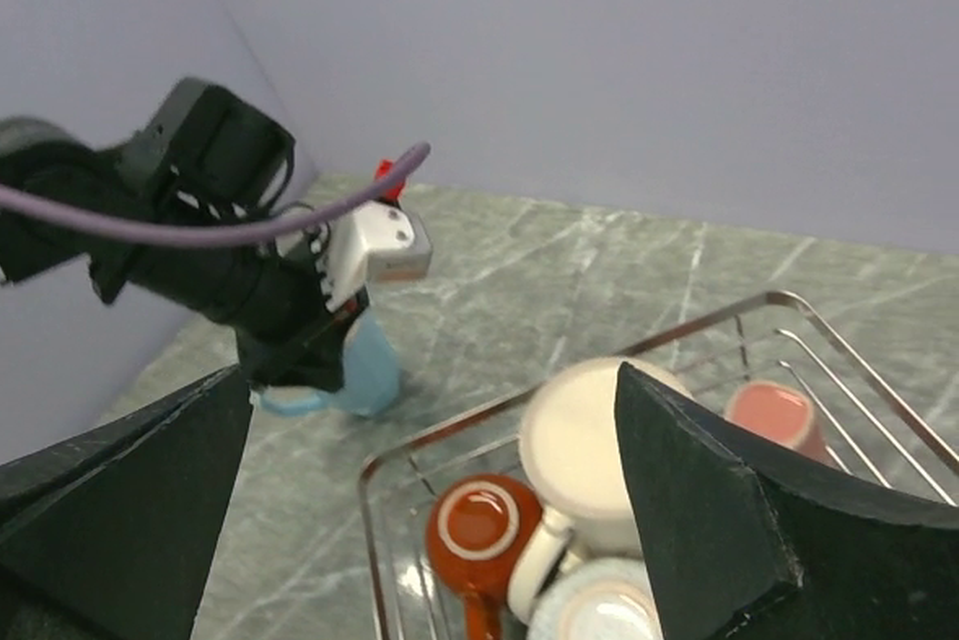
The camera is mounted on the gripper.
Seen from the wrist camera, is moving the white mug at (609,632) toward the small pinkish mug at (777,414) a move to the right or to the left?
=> right
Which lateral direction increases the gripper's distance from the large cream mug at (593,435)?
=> left
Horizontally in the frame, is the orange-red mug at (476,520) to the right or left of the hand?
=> right
